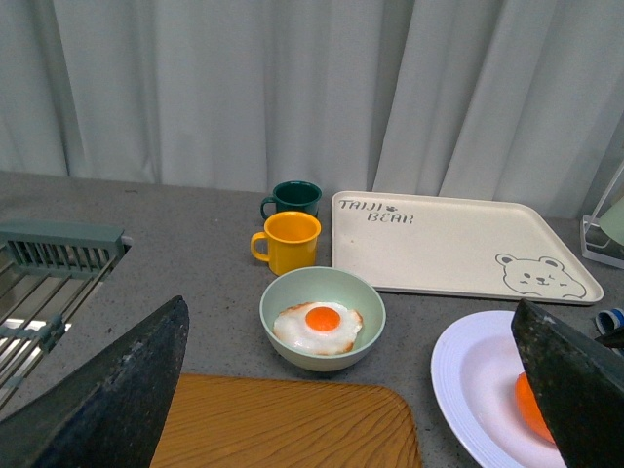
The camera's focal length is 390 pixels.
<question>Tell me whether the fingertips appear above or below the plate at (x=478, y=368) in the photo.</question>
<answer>above</answer>
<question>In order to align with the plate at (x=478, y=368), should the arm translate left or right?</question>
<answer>right</answer>
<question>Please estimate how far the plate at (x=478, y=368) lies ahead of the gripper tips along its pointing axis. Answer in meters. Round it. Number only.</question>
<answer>0.21</answer>
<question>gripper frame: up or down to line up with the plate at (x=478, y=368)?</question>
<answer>down</answer>
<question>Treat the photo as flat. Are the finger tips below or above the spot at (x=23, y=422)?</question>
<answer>above</answer>
